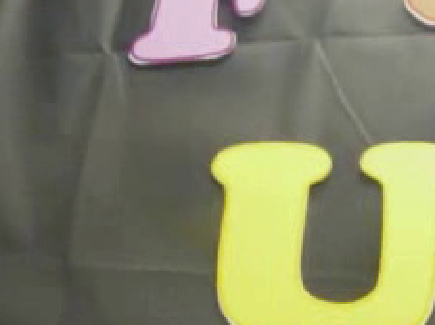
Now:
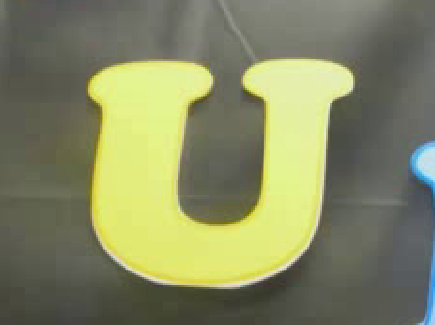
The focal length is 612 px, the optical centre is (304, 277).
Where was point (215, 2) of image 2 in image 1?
[329, 83]
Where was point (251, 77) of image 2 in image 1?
[369, 160]
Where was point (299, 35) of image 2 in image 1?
[410, 115]
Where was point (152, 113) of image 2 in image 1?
[274, 194]
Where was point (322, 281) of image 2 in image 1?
out of view
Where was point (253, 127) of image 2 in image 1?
[372, 208]
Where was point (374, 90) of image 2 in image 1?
out of view
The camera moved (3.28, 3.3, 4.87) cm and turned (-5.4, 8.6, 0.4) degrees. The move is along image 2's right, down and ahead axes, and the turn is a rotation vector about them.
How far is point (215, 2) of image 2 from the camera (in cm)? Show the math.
Same point in image 1: (329, 83)
Lens distortion: too large to triangulate
Depth by eye ≈ 75.8 cm
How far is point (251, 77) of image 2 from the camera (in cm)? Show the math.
Same point in image 1: (369, 160)
Lens distortion: too large to triangulate
Depth by eye ≈ 74.2 cm
